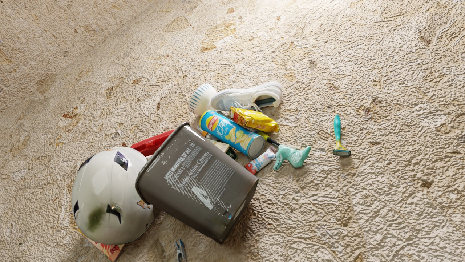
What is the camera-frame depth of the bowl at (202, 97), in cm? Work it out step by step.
Edge pixels: (211, 85), (195, 114)
True size parallel to the image plane ≈ 11.5 cm
Size in the image = √((211 - 195)² + (114 - 85)²) = 33 px
Focal length ≈ 330 px
Depth = focal length × true size / size in the image = 330 × 11.5 / 33 = 115.0 cm
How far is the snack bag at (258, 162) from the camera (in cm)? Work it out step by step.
Edge pixels: (248, 170), (276, 149)
True size parallel to the image plane ≈ 9.5 cm
Size in the image = √((276 - 248)² + (170 - 149)²) = 35 px
Depth = focal length × true size / size in the image = 330 × 9.5 / 35 = 89.6 cm
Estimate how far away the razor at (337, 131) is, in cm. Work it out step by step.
Edge pixels: (338, 114), (337, 155)
True size parallel to the image plane ≈ 10.4 cm
Size in the image = √((338 - 337)² + (155 - 114)²) = 41 px
Depth = focal length × true size / size in the image = 330 × 10.4 / 41 = 83.7 cm
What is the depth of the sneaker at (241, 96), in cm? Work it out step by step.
Edge pixels: (210, 99), (281, 93)
True size parallel to the image plane ≈ 23.1 cm
Size in the image = √((281 - 210)² + (99 - 93)²) = 71 px
Depth = focal length × true size / size in the image = 330 × 23.1 / 71 = 107.4 cm
